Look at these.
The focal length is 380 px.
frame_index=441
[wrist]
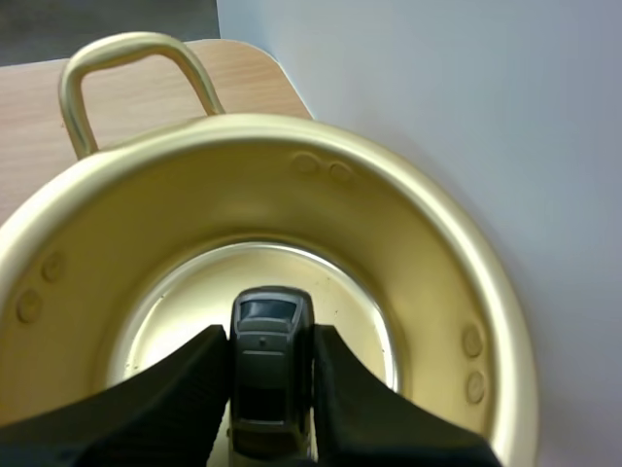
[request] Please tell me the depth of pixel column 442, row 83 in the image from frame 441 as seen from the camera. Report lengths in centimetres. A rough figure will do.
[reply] approximately 14 cm
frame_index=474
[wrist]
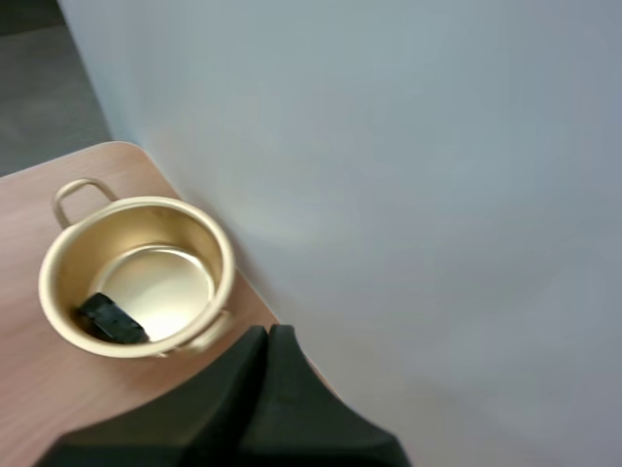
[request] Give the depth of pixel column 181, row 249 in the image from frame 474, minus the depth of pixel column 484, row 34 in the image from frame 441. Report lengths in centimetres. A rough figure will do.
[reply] 32 cm
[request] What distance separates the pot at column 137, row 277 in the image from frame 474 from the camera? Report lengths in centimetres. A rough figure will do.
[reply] approximately 41 cm
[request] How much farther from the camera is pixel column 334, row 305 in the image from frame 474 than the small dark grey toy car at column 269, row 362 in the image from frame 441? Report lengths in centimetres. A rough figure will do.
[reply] 18 cm
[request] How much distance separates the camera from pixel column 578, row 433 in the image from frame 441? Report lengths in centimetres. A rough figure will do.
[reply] approximately 13 cm
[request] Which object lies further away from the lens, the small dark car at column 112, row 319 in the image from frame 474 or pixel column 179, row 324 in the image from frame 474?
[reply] pixel column 179, row 324 in the image from frame 474
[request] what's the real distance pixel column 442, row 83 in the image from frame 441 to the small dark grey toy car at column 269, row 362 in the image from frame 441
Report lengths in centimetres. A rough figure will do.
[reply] approximately 12 cm
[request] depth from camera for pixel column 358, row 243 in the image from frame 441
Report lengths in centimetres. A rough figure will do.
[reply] approximately 18 cm
